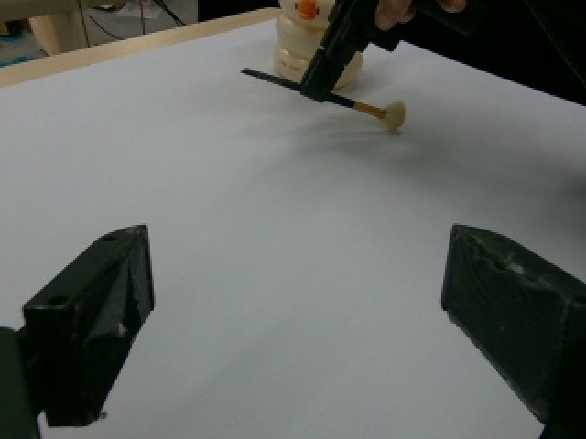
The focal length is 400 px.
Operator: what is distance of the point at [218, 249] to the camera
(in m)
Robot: 0.264 m
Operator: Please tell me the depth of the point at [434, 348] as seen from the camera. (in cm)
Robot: 23.4 cm
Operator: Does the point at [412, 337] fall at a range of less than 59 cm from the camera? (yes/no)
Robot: yes
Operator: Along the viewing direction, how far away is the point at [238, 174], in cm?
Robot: 32.4 cm
